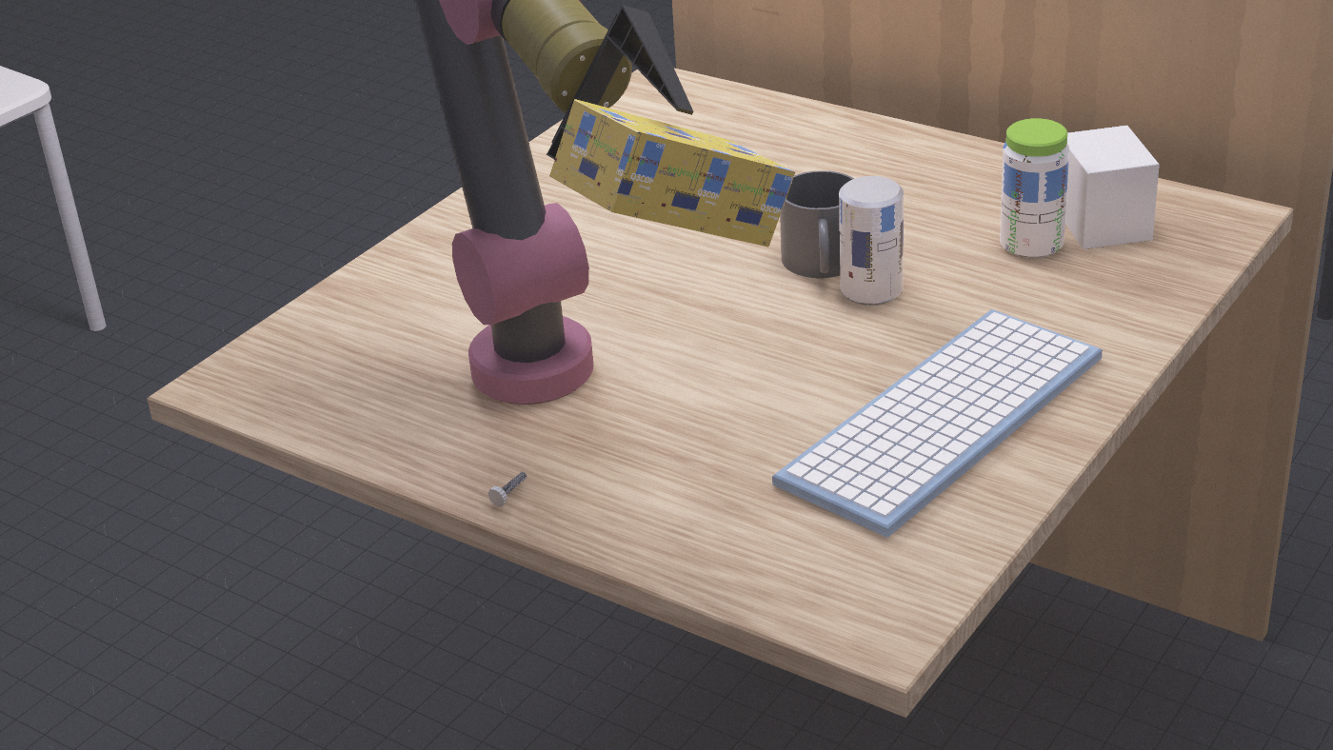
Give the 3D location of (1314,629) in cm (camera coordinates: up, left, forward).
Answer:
(-33.9, -86.2, 261.8)

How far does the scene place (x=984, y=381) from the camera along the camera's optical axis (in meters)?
1.900

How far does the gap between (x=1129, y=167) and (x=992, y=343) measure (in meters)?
0.281

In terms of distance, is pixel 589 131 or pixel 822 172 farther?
pixel 822 172

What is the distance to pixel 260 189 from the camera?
386.7 centimetres

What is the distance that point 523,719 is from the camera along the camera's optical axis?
8.420 feet

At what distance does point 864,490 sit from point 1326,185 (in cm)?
80.4

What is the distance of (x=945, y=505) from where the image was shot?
176.8cm

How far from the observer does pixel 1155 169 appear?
6.853ft

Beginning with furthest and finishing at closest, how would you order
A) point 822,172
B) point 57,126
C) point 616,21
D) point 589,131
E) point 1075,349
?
point 57,126, point 822,172, point 1075,349, point 616,21, point 589,131

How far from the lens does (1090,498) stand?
2.649m

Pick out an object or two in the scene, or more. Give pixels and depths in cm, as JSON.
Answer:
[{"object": "can", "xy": [871, 240], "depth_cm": 201.3}, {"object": "jar", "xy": [1034, 187], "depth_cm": 206.7}]

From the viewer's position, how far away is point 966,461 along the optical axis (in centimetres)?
180.1

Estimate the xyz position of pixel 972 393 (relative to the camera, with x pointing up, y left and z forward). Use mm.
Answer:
(-18, -293, 1884)

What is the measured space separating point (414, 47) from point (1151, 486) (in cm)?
235.1

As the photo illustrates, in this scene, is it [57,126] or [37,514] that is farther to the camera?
[57,126]

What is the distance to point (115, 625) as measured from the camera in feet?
9.107

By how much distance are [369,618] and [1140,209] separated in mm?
1239
